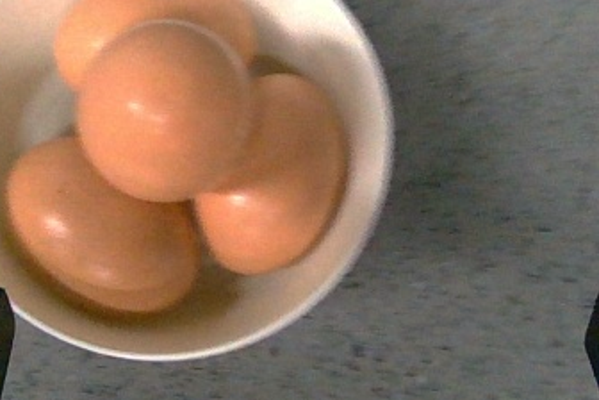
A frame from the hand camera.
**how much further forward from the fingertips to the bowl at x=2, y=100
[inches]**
Around 4.2 in forward.

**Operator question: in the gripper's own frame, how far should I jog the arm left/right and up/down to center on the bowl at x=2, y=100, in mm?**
The gripper should go 74 mm to the left and 20 mm down.

